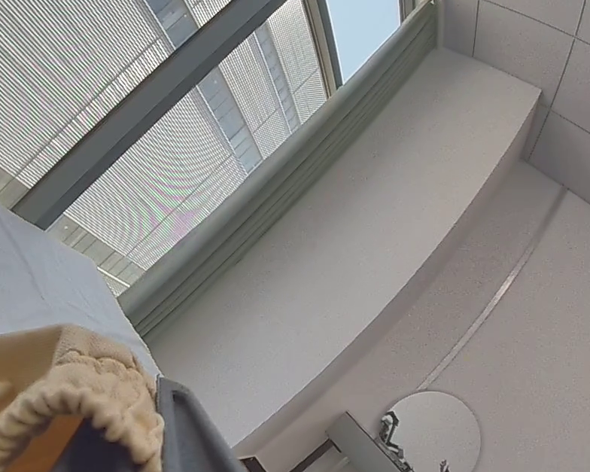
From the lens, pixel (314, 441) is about 255.5 cm away.
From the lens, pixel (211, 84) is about 161.2 cm away.
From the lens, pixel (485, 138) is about 243.8 cm away.
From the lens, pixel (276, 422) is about 220.4 cm away.
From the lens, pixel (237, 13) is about 146.3 cm away.
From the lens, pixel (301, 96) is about 215.5 cm away.
